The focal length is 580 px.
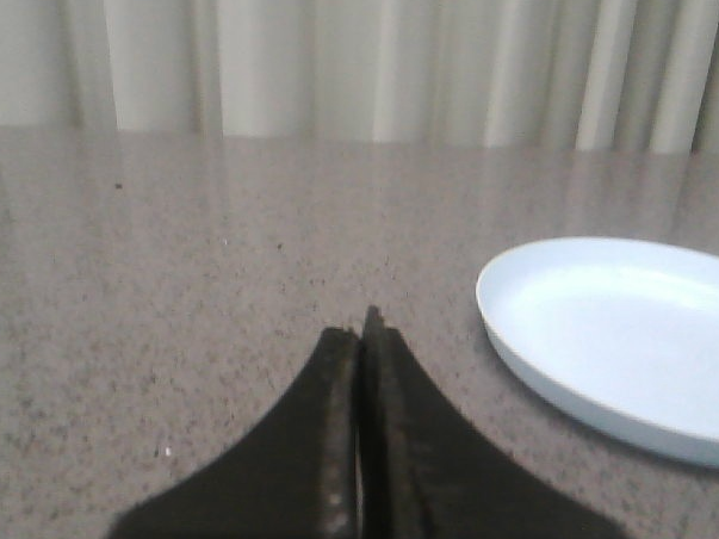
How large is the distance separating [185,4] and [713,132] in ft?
2.056

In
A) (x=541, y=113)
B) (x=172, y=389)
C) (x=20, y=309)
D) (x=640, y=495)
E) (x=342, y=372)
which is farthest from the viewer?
(x=541, y=113)

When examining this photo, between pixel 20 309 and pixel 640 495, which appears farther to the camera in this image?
pixel 20 309

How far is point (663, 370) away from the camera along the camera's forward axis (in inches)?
11.04

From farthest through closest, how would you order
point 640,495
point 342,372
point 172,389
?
point 172,389 > point 640,495 > point 342,372

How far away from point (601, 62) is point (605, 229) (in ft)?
0.944

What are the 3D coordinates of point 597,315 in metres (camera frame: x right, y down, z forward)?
(0.133, 0.025, 0.328)

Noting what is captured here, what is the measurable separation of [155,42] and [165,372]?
51.4cm

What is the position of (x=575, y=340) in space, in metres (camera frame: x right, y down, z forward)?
(0.110, 0.036, 0.302)

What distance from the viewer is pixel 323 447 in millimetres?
75

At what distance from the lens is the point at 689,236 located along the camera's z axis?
44.5 cm

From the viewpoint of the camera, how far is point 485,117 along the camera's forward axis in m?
0.681

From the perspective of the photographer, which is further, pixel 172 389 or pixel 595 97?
pixel 595 97

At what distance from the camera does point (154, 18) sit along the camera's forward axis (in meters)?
0.644

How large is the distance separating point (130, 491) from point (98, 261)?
0.661ft

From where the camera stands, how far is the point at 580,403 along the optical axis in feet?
0.767

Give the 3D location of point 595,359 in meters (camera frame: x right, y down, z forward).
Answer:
(0.115, 0.043, 0.288)

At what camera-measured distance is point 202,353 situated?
0.282 meters

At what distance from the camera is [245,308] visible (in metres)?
0.322

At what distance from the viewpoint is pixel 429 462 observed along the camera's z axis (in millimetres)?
73

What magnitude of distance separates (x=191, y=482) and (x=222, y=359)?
0.216 meters

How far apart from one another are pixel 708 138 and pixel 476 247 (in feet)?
1.473

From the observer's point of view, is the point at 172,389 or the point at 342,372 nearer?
the point at 342,372
